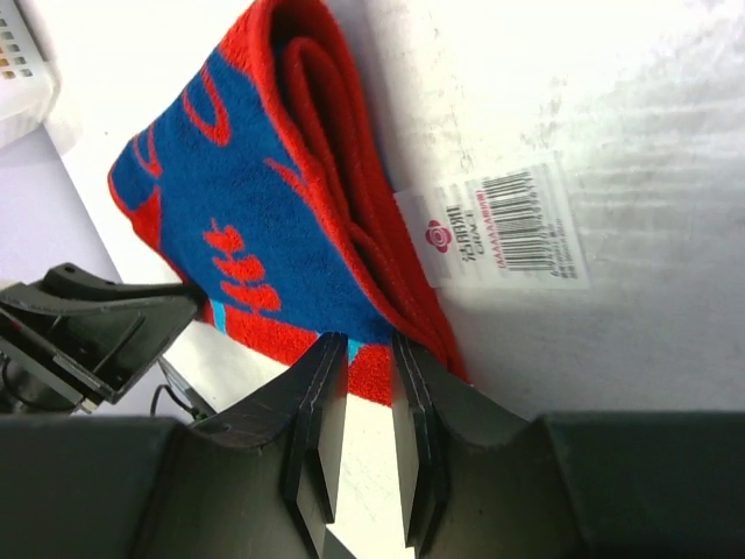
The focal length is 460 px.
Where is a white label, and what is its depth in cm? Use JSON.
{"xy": [495, 230], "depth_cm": 11.0}
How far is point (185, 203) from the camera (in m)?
0.229
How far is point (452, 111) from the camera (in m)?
0.104
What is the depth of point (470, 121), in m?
0.102
